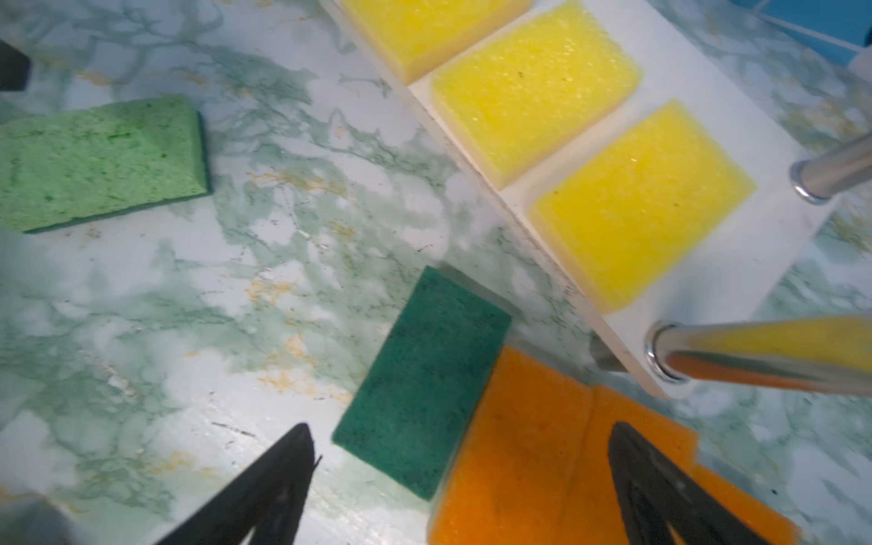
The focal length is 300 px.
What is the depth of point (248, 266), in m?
0.218
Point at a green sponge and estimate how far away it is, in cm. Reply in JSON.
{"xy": [107, 160], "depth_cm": 20.8}
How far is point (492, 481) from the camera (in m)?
0.181
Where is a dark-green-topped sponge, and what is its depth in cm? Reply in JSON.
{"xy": [401, 428], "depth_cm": 18.3}
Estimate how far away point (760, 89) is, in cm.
31.6
